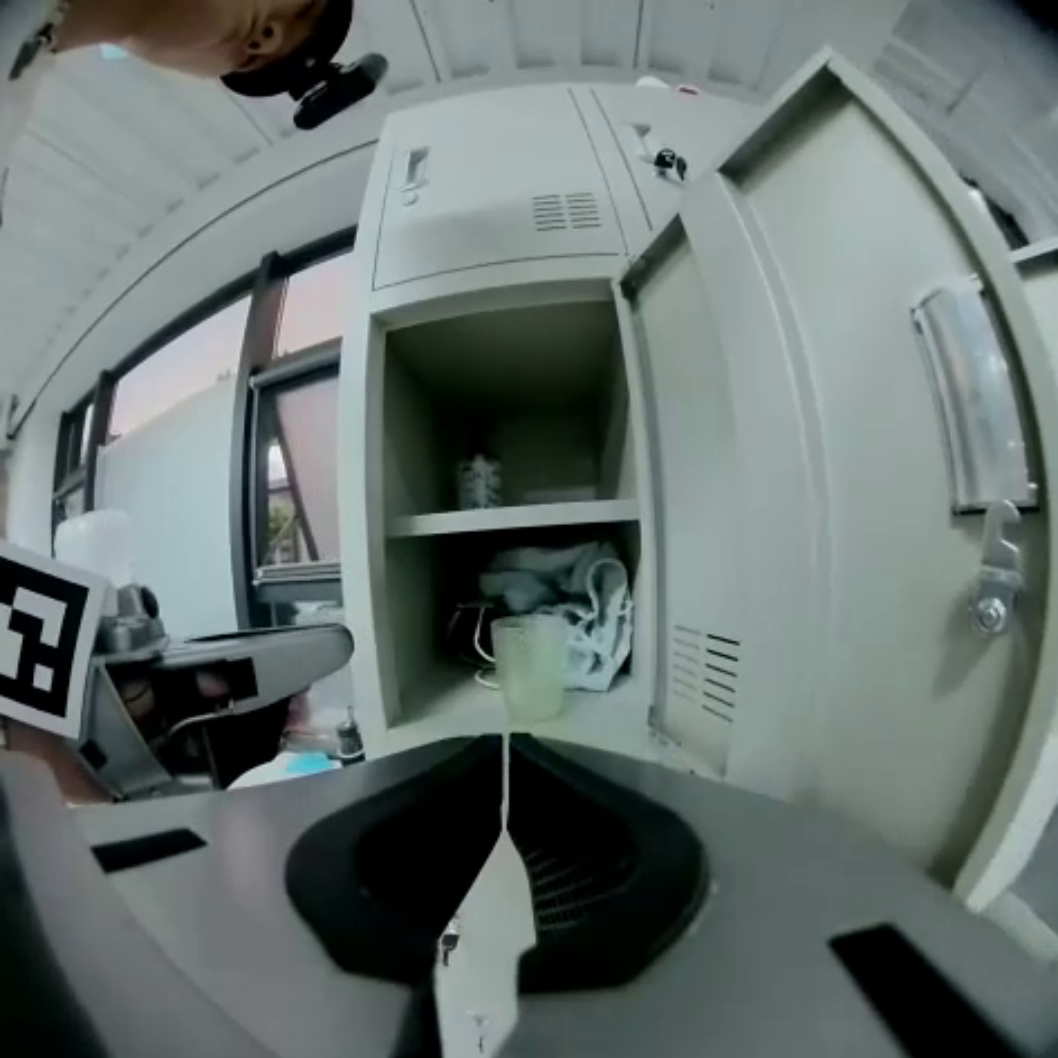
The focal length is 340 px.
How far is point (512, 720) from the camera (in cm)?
33.3
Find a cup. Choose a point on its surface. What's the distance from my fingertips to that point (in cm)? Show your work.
Where the fingertips would meet: pixel (480, 732), depth ≈ 10.7 cm
Cup: pixel (530, 644), depth ≈ 32.8 cm
Ahead = object depth - fingertip depth = 32.8 - 10.7 = 22.1 cm
Right of the fingertips ≈ 3.5 cm
Down from the fingertips ≈ 1.8 cm
Distance = sqrt(ahead^2 + right^2 + down^2) = sqrt(22.1^2 + 3.5^2 + 1.8^2) = 22.4 cm
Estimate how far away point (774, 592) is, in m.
0.158
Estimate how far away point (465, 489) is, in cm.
52.9
